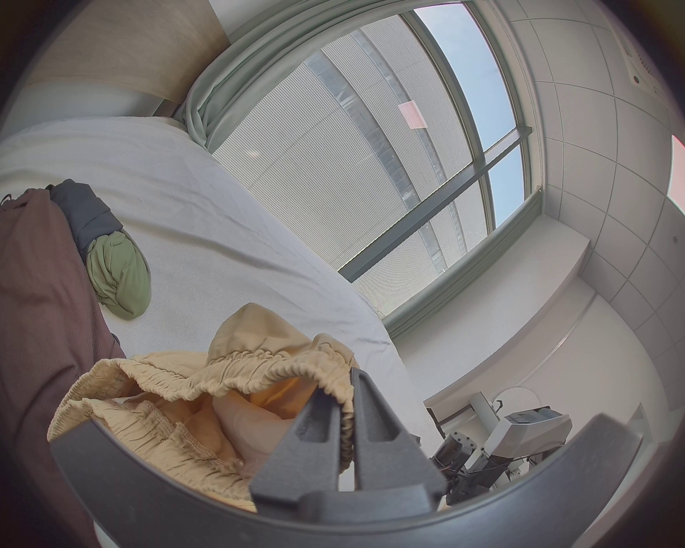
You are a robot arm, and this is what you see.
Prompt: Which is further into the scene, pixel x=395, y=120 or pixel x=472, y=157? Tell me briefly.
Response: Pixel x=472, y=157.

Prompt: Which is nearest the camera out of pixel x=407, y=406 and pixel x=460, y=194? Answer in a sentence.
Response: Pixel x=407, y=406 is nearer.

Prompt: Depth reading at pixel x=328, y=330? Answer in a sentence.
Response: It's 640 millimeters away.

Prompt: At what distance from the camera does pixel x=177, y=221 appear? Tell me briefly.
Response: About 330 millimeters from the camera.

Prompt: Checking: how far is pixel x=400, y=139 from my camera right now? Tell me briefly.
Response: Roughly 1082 millimeters from the viewpoint.

